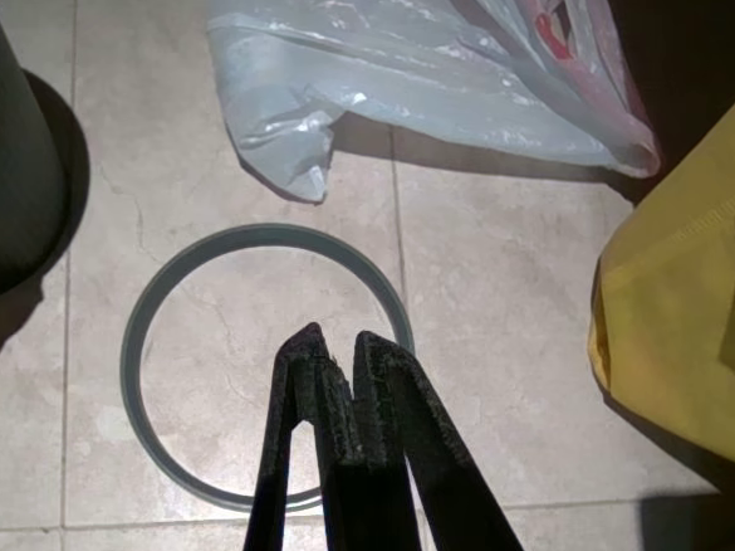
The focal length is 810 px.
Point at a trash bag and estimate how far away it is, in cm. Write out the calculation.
Pixel: (426, 30)
Edges: (215, 68), (619, 49)
Apparent size = √((619 − 215)² + (68 − 49)²) = 404 px
Actual size ≈ 34.1 cm
Distance = focal length × actual size ÷ apparent size = 810 × 34.1 ÷ 404 = 68.4 cm
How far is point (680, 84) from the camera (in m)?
0.729
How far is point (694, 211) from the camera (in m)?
0.543
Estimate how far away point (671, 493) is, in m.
0.655
